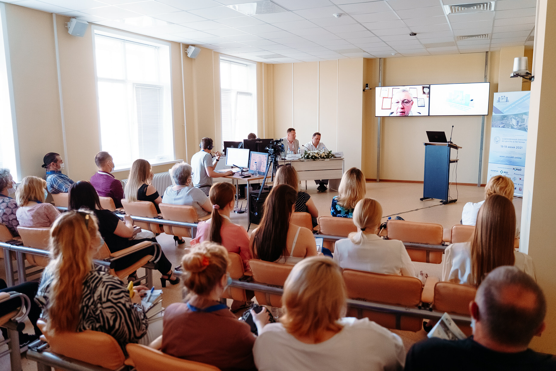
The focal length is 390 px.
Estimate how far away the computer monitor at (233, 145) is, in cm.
766.0
